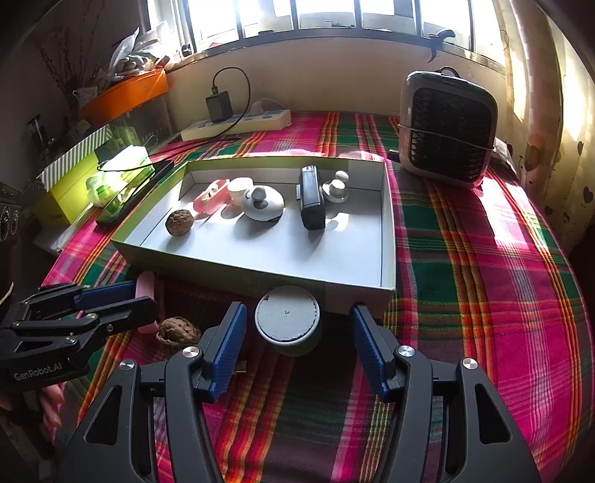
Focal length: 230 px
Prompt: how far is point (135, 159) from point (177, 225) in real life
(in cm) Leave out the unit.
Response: 27.4

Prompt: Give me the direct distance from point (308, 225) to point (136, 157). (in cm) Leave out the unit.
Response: 37.3

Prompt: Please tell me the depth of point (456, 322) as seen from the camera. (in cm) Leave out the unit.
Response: 12.5

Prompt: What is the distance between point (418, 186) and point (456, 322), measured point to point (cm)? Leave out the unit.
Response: 16.8

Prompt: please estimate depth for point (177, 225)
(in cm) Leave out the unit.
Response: 19.5

